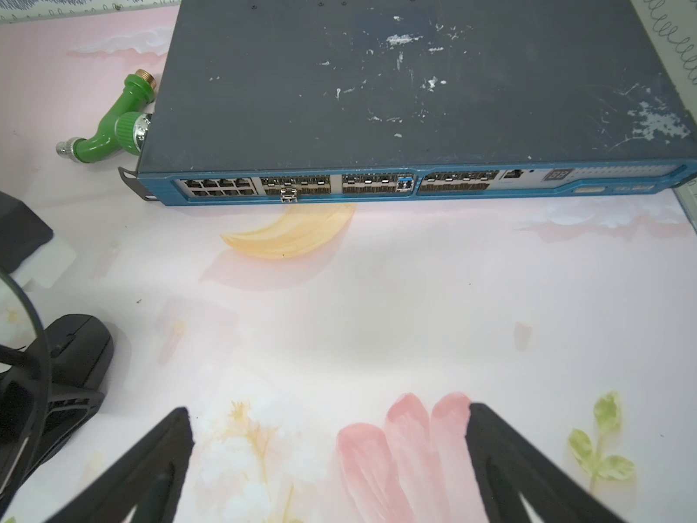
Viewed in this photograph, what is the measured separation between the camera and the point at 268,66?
0.27 metres

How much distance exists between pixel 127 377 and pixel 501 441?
25.7cm

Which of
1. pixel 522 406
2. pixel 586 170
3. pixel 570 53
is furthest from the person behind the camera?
pixel 570 53

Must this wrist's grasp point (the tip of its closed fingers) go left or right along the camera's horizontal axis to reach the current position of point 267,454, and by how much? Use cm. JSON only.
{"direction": "left", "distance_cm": 5.2}

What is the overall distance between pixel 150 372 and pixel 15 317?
134 millimetres

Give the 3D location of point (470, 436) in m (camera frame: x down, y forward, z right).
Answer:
(0.052, 0.098, 0.038)

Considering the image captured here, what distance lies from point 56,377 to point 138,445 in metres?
0.19

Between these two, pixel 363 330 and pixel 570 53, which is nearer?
pixel 363 330

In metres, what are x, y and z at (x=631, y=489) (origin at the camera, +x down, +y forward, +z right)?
(0.139, 0.210, 0.184)

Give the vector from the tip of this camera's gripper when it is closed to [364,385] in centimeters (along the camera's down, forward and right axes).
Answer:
(3.8, 12.7, 1.8)

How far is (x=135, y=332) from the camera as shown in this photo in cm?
22.9

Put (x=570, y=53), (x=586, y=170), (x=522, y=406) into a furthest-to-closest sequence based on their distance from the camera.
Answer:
(x=570, y=53) > (x=586, y=170) > (x=522, y=406)

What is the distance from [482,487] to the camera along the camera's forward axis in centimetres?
9.2

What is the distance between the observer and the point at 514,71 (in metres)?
0.27

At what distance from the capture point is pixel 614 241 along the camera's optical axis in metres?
0.27

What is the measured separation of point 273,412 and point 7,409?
0.492 ft

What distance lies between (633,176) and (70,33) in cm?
63.3

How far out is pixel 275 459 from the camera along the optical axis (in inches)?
8.09

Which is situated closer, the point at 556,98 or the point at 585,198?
the point at 556,98

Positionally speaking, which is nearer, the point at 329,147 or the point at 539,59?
the point at 329,147

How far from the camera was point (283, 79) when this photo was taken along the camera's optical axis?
260 millimetres

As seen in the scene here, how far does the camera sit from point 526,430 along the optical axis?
0.22 metres

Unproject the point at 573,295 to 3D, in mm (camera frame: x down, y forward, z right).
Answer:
(25, 250, 178)

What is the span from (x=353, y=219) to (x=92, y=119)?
0.31 meters

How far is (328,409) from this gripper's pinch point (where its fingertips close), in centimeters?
13.2

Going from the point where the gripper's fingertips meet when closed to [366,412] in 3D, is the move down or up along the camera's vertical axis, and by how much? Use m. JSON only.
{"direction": "down", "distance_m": 0.053}

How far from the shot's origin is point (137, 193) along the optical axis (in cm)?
25.4
